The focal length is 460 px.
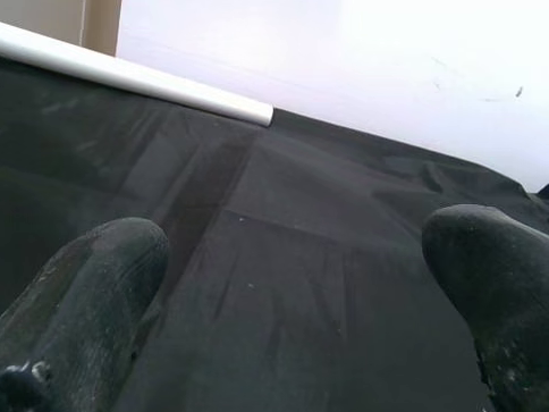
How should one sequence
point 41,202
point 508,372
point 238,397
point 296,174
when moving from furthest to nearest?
point 296,174 → point 41,202 → point 238,397 → point 508,372

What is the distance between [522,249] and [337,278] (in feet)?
0.642

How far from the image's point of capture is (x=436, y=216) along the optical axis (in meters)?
0.098

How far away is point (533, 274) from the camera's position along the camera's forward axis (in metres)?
0.071

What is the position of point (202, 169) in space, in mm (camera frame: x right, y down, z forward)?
(-56, -29, 356)

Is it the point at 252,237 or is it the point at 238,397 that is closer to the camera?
the point at 238,397

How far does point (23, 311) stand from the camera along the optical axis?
0.204 feet

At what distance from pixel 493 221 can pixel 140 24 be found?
1.711 feet

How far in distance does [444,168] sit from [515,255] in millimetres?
431

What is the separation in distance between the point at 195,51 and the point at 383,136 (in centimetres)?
23.9

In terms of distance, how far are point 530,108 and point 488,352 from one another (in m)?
0.523

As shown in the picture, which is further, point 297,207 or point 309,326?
point 297,207

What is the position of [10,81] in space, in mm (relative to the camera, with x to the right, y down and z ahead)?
(-240, -114, 405)

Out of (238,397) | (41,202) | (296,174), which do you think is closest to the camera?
(238,397)

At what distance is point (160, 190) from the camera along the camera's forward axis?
310mm

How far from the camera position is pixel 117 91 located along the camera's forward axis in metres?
0.458

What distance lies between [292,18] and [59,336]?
1.614 ft

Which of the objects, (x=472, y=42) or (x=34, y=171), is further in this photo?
(x=472, y=42)

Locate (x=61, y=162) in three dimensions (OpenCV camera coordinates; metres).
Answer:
(-0.143, -0.029, 0.304)

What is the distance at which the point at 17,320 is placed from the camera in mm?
61

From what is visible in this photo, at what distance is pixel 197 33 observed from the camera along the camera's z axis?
51.3cm

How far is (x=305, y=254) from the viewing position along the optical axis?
0.924 ft

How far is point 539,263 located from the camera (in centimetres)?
7.2
